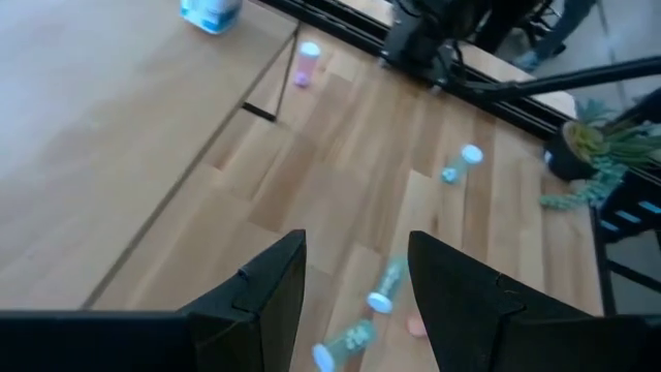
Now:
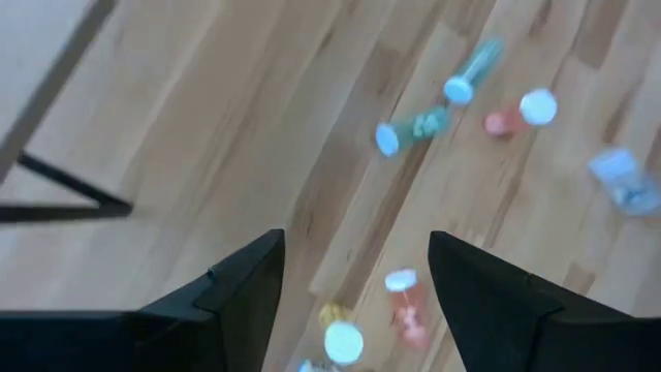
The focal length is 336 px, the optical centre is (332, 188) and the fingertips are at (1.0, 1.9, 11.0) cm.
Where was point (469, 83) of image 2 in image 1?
[387, 294]
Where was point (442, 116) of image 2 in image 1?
[369, 327]
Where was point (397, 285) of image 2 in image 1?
out of view
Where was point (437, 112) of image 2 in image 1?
[364, 324]
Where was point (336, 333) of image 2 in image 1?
out of view
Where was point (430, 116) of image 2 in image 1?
[359, 328]
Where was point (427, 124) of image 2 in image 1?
[357, 336]
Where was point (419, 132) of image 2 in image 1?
[352, 345]
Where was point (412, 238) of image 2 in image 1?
out of view
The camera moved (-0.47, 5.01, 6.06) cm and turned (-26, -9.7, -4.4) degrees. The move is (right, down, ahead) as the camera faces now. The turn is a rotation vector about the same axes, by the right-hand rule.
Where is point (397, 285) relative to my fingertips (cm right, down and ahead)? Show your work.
In image 1: out of view, so can't triangulate
Depth by eye ≈ 28.0 cm
Right of the camera = (x - centre x) × depth / focal length = (397 - 332) × 28.0 / 336 = 5.4 cm
Down from the camera = (y - centre y) × depth / focal length = (285 - 188) × 28.0 / 336 = 8.1 cm
Offset = (right, down, depth) - fingertips = (5.4, 8.1, 28.0) - (1.0, 1.9, 11.0) = (4.4, 6.2, 17.0) cm
Is that point where the fingertips would close? no
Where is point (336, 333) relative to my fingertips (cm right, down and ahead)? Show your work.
In image 1: out of view, so can't triangulate
Depth by eye ≈ 22.9 cm
Right of the camera = (x - centre x) × depth / focal length = (336 - 332) × 22.9 / 336 = 0.3 cm
Down from the camera = (y - centre y) × depth / focal length = (333 - 188) × 22.9 / 336 = 9.9 cm
Offset = (right, down, depth) - fingertips = (0.3, 9.9, 22.9) - (1.0, 1.9, 11.0) = (-0.7, 8.0, 11.9) cm
Is that point where the fingertips would close? no
